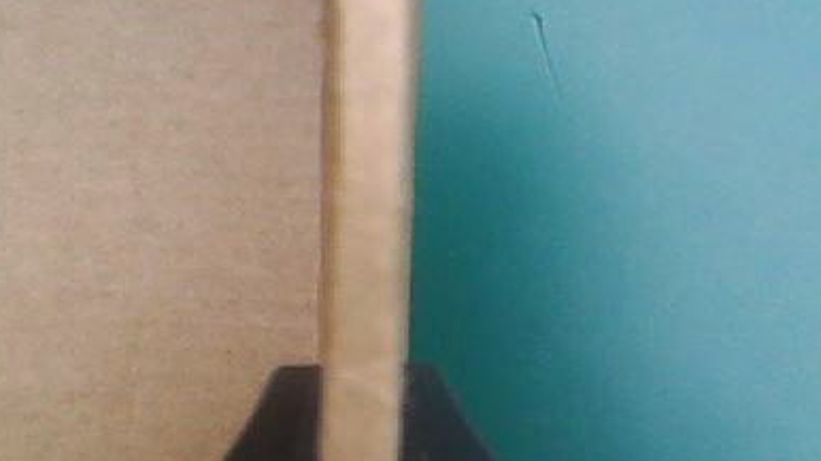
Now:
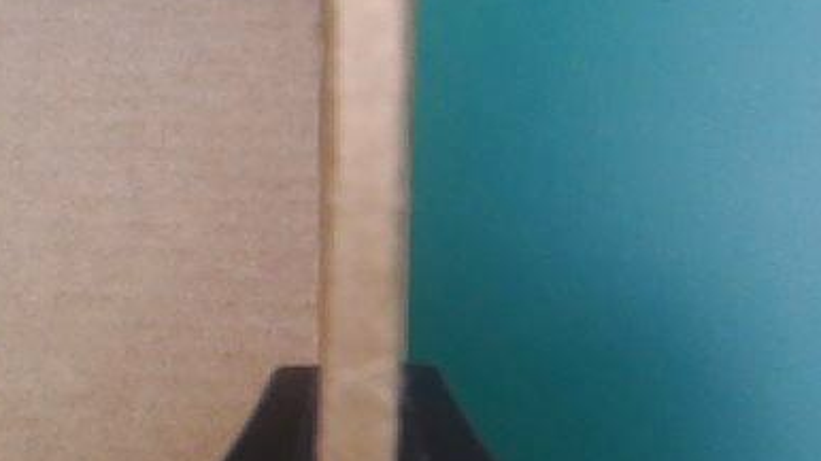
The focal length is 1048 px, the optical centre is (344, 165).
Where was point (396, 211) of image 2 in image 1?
moved
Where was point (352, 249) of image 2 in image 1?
moved
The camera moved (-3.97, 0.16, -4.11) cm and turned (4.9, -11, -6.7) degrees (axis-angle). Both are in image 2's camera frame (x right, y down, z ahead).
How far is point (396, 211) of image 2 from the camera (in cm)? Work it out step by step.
Match in image 1: it moved, so can't triangulate
Depth by eye ≈ 8.0 cm
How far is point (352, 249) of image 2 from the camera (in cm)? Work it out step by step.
Match in image 1: it moved, so can't triangulate
Depth by eye ≈ 8.0 cm
